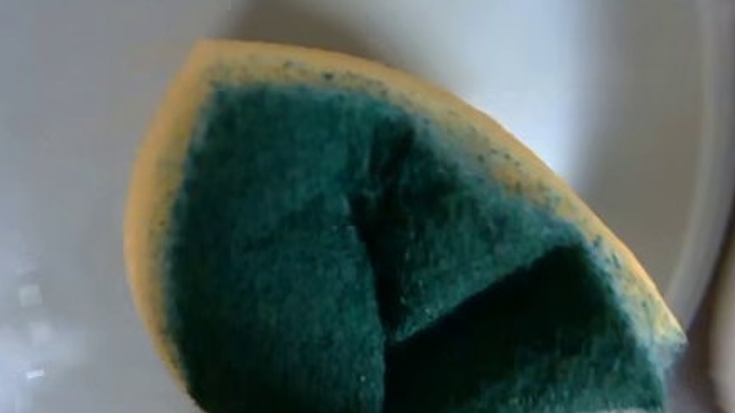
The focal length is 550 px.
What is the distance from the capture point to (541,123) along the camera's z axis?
0.370 ft

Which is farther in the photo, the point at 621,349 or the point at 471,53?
the point at 471,53

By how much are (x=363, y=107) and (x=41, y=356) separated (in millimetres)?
74

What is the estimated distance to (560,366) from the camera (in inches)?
3.06

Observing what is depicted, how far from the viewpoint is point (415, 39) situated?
0.321 ft

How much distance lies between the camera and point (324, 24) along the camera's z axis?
9.1 cm

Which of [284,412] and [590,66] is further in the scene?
[590,66]

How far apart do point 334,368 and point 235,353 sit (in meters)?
0.013

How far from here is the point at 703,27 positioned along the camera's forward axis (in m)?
0.118

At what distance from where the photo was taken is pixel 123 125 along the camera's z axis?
0.087 metres

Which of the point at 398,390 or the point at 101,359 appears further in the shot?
the point at 101,359

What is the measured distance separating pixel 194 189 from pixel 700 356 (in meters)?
0.152

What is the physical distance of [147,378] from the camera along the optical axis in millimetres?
104

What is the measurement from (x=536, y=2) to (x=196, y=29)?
0.062 meters

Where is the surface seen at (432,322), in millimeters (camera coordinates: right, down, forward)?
(9, 16, 76)

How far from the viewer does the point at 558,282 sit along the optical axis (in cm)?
8.0

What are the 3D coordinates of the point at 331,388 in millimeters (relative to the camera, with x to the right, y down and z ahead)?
(-5, 24, 71)

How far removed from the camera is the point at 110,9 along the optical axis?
8.0 centimetres

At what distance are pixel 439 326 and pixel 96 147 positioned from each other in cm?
6.1

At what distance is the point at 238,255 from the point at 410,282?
0.078 ft

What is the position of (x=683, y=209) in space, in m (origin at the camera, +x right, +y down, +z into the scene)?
(0.076, 0.001, 0.135)

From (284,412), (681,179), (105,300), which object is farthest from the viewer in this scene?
(681,179)

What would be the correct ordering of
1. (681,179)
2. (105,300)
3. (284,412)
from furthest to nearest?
(681,179), (105,300), (284,412)
